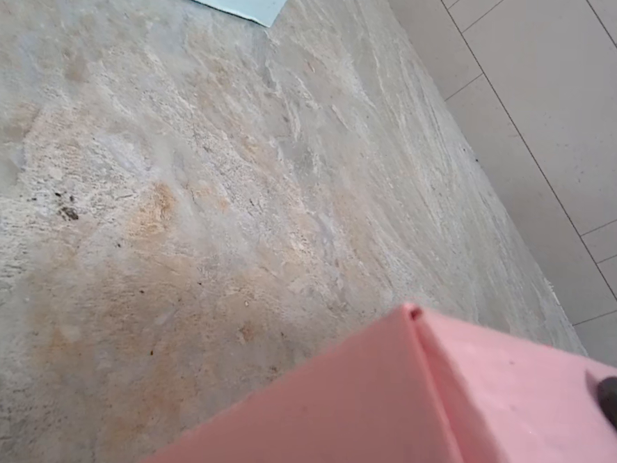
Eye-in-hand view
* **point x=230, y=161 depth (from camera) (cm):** 23.8
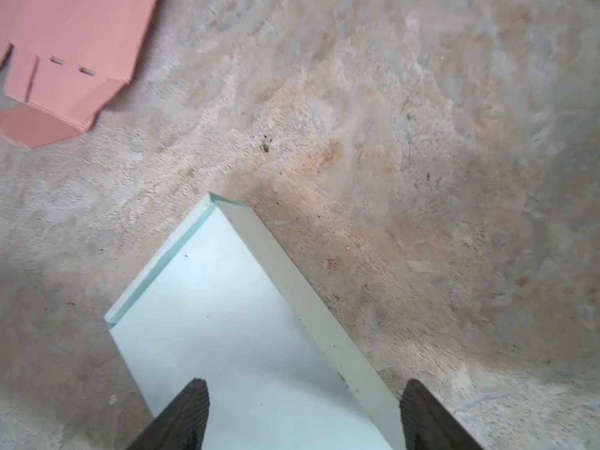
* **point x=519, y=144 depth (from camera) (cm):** 13.9
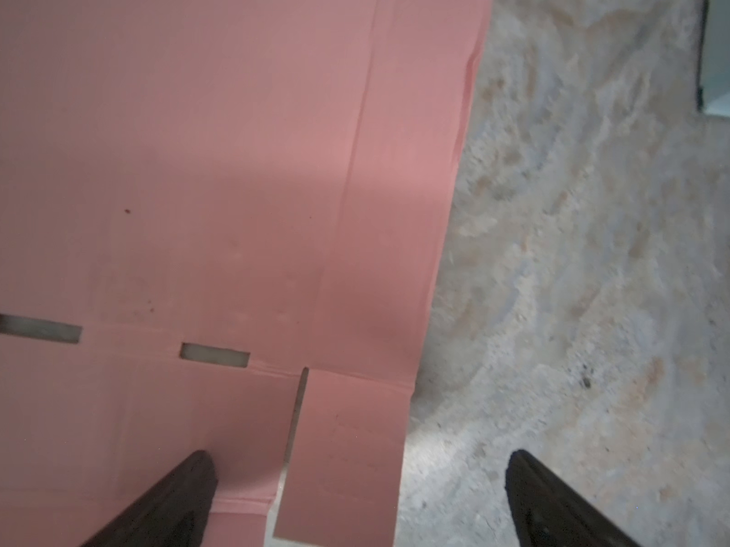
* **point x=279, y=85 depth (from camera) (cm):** 10.2
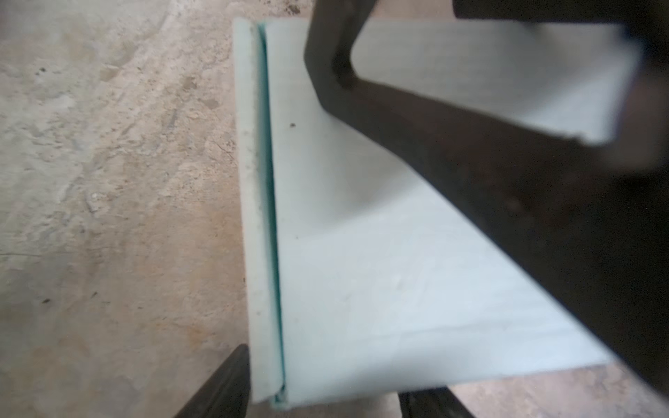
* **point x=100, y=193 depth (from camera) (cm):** 10.1
